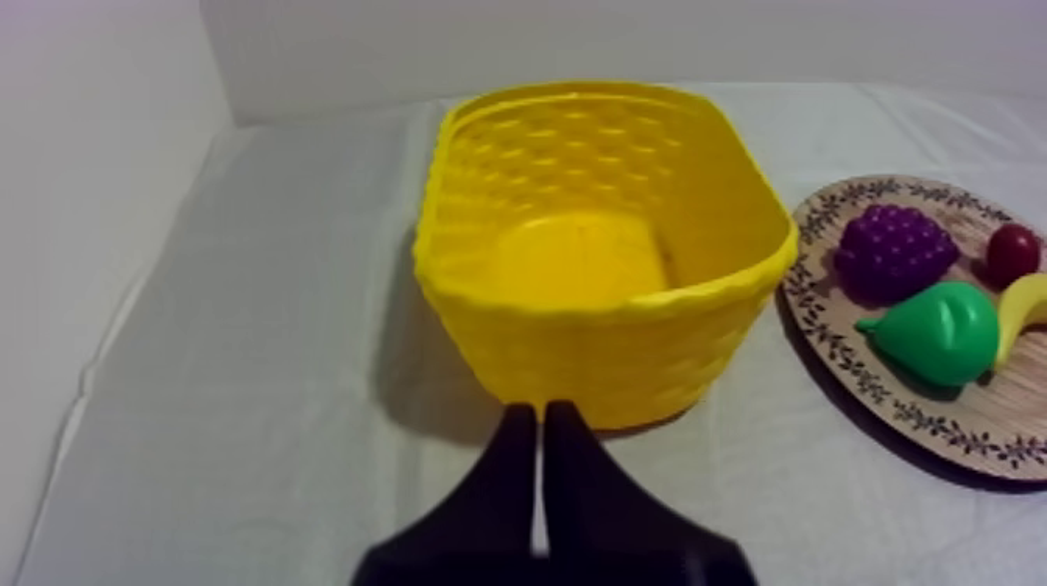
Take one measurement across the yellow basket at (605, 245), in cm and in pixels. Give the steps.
Real size ≈ 17.8 cm
Edge pixels: (423, 210), (771, 290)
Size in the image = √((771 − 423)² + (290 − 210)²) = 357 px
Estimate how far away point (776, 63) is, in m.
0.652
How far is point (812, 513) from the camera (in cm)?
28.4
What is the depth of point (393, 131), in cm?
62.2
